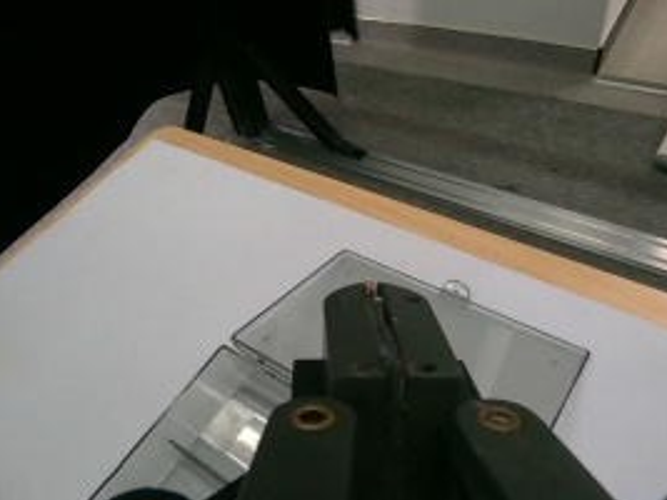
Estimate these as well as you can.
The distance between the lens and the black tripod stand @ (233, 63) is 140.6 cm.
